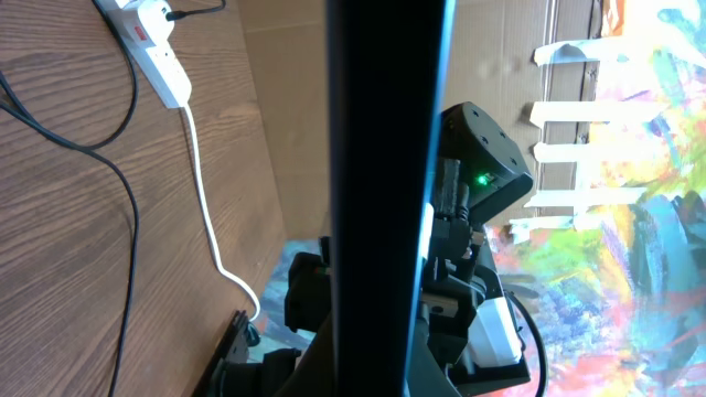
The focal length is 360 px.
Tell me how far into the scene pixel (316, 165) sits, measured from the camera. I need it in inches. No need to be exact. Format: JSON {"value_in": 40}
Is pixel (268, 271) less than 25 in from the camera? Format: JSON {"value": false}
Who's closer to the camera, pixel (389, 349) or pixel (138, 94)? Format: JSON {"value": "pixel (389, 349)"}
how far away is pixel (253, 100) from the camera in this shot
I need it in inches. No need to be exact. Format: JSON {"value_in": 36}
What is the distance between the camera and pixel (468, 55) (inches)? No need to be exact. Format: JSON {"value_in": 34}
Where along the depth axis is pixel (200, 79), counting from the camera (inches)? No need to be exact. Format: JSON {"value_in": 26}
